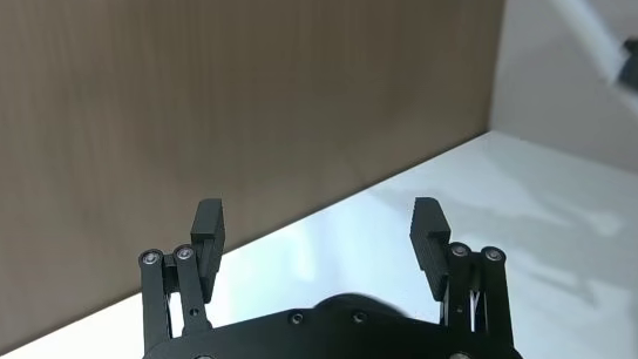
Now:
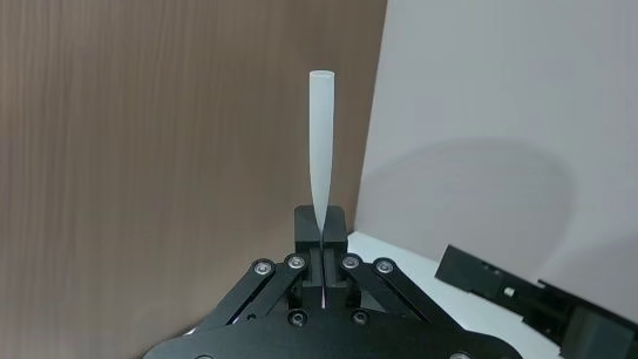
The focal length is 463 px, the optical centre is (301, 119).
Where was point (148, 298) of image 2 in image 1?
[283, 172]
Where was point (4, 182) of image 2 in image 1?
[152, 50]
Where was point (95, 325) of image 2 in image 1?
[238, 189]
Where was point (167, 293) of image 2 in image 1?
[300, 170]
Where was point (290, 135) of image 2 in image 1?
[416, 21]
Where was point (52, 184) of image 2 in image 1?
[191, 55]
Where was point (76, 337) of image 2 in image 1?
[224, 197]
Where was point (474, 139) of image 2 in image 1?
out of view
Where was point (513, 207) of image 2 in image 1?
out of view
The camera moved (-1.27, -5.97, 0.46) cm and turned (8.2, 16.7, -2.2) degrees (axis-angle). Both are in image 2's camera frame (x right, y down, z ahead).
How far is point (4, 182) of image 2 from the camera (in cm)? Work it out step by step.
In image 1: (152, 50)
Lens distortion: small
Without the rotation = (152, 50) rotated by (-8.2, -16.7, 2.2) degrees = (-12, 103)
Shift in y = 103 - 182 = -79 px
Pixels from centre = 103 - 119 = -16 px
Depth = (focal length · move down - pixels from centre · move ahead) / shift = (463 · (-5.97) - (-16) · 0.46) / (-79) = (-2764.11 - (-7.36)) / (-79) = -2756.75 / (-79) = 34.9 cm
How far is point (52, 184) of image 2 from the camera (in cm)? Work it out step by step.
In image 1: (191, 55)
Lens distortion: small
Without the rotation = (191, 55) rotated by (-8.2, -16.7, 2.2) degrees = (37, 111)
Shift in y = 111 - 184 = -73 px
Pixels from centre = 111 - 119 = -8 px
Depth = (focal length · move down - pixels from centre · move ahead) / shift = (463 · (-5.97) - (-8) · 0.46) / (-73) = (-2764.11 - (-3.68)) / (-73) = -2760.43 / (-73) = 37.8 cm
